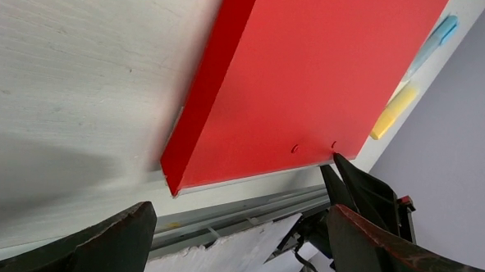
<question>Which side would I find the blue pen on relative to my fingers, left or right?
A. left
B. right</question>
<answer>B. right</answer>
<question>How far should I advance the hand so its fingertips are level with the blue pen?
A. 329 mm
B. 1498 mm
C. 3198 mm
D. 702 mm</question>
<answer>A. 329 mm</answer>
